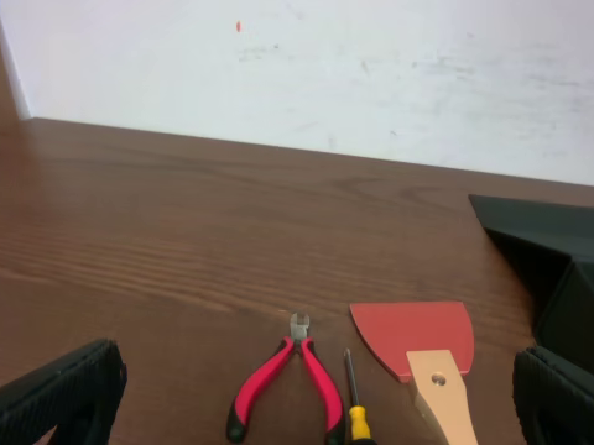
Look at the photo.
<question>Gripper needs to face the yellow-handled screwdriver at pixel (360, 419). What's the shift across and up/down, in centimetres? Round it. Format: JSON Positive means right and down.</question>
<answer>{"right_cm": 2, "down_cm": 15}</answer>
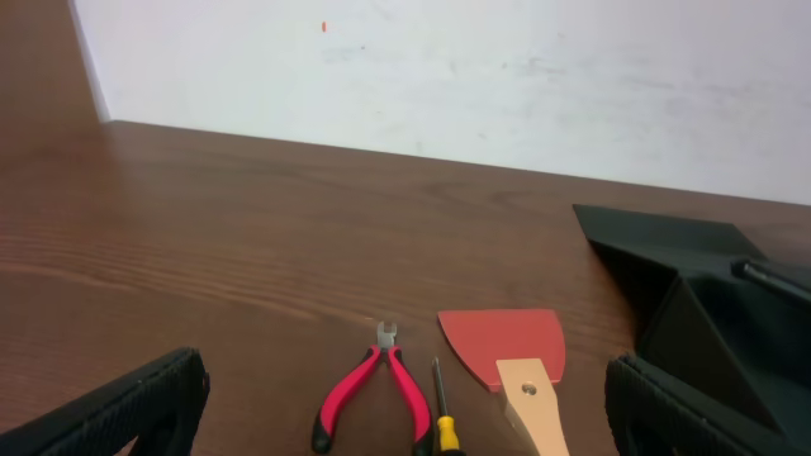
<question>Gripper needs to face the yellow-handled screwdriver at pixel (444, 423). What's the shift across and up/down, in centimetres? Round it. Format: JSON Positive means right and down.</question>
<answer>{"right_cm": 2, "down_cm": 15}</answer>
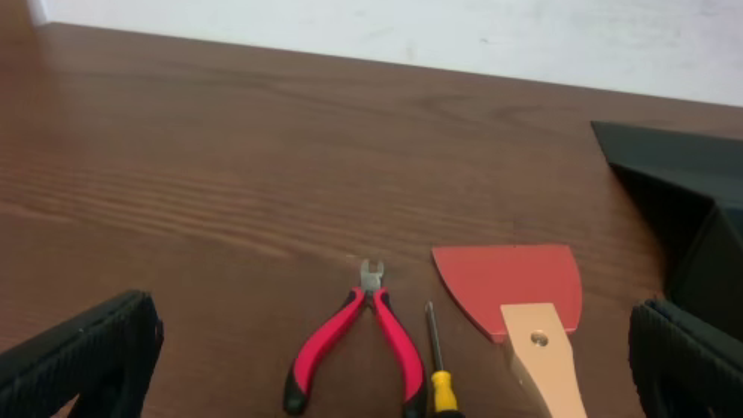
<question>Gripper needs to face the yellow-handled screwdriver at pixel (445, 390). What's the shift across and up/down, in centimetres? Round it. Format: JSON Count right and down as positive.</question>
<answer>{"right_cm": 2, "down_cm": 15}</answer>
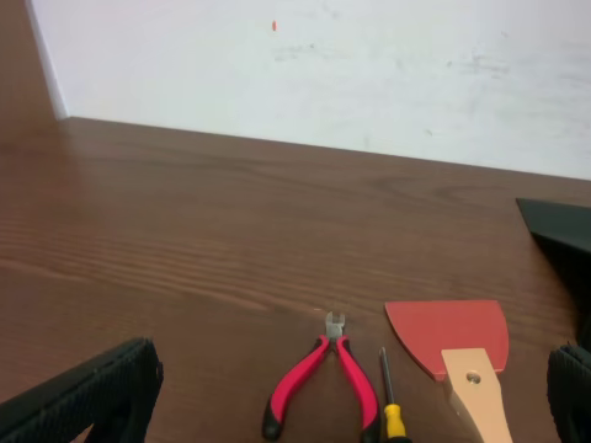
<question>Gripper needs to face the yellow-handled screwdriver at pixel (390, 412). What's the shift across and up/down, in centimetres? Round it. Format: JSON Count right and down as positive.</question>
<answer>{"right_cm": 2, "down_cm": 15}</answer>
